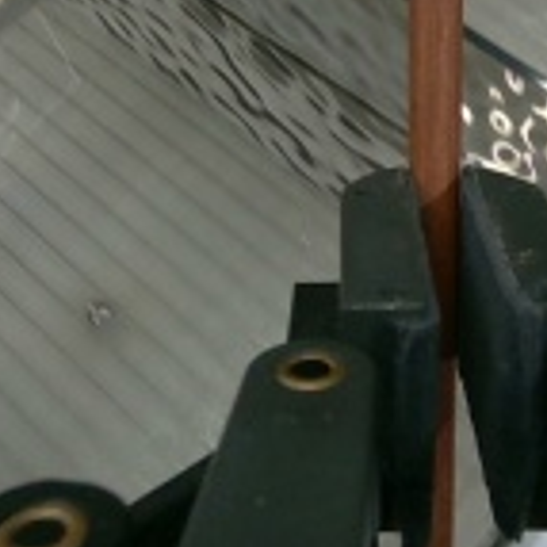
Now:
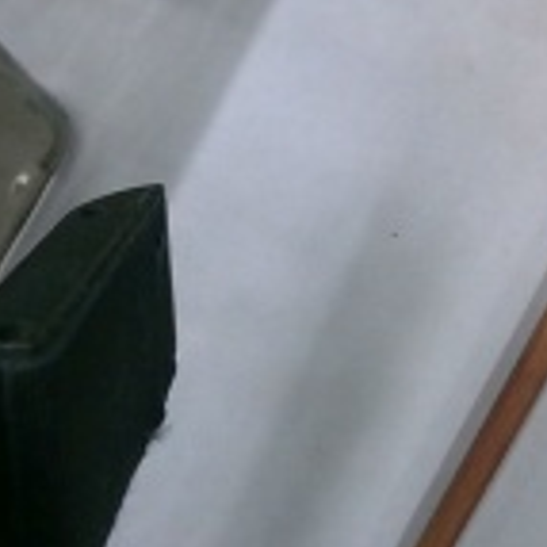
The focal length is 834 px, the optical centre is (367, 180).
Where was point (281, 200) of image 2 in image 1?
out of view
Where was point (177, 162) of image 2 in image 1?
out of view
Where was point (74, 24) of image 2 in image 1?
out of view
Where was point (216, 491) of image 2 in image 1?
out of view
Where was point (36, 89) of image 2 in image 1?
out of view
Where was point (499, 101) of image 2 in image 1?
out of view
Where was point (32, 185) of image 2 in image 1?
out of view
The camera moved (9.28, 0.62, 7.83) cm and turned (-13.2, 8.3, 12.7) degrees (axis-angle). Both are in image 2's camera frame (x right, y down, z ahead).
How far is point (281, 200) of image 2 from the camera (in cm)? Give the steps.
Match in image 1: out of view, so can't triangulate
Estimated depth ≈ 17.1 cm
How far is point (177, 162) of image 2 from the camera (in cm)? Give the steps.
Match in image 1: out of view, so can't triangulate
Estimated depth ≈ 17.3 cm
